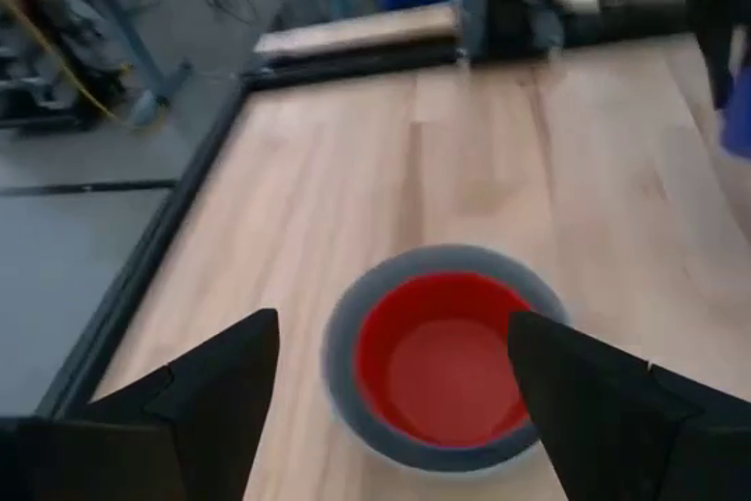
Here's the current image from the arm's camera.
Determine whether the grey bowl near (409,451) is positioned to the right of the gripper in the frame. Yes.
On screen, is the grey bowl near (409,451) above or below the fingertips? Below.
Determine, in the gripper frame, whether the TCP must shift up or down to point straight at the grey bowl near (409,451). Down.
